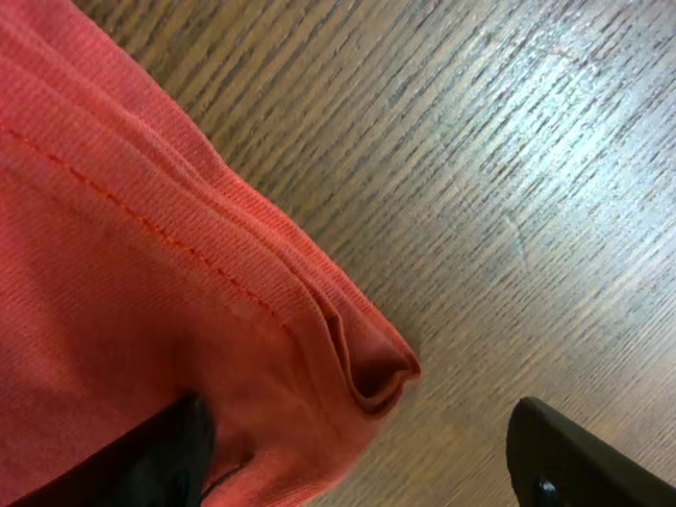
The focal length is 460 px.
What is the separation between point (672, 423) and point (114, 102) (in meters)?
0.181

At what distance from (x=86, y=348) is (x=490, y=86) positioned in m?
0.090

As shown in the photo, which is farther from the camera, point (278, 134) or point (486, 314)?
point (486, 314)

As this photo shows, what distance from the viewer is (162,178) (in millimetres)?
76

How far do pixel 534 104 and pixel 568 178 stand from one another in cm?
1.9

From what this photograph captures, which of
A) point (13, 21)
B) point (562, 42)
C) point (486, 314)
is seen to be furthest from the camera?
point (486, 314)

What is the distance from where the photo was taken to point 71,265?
0.261ft

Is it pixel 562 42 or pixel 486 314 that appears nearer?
pixel 562 42

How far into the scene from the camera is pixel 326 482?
11.3cm

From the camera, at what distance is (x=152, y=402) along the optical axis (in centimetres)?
9.4

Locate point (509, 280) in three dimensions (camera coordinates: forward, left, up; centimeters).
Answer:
(10.5, -4.0, -0.6)

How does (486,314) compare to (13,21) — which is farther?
(486,314)

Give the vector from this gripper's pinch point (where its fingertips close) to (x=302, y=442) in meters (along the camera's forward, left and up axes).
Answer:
(0.010, 0.012, -0.009)

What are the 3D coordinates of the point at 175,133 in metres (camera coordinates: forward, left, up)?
(0.075, 0.026, 0.020)

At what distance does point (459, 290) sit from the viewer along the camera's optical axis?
0.337 ft

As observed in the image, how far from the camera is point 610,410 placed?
13.4 cm

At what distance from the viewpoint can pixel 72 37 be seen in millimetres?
67

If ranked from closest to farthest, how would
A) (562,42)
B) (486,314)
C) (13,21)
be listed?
(13,21) → (562,42) → (486,314)

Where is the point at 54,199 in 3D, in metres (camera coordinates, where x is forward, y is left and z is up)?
(0.075, 0.045, 0.009)

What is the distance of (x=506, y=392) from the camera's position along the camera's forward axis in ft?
0.393

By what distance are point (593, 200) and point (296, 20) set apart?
7.5 centimetres

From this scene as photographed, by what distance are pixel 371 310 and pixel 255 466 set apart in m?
0.046

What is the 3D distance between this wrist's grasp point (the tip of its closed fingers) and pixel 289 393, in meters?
0.015

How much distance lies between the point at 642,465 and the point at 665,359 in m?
0.046

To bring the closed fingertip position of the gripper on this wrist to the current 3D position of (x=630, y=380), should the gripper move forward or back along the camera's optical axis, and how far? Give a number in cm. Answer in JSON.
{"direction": "forward", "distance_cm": 3.6}

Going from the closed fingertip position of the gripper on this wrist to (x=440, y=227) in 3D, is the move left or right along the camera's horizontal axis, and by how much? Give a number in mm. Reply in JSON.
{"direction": "right", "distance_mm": 17}

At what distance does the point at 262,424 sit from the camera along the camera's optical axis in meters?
0.101
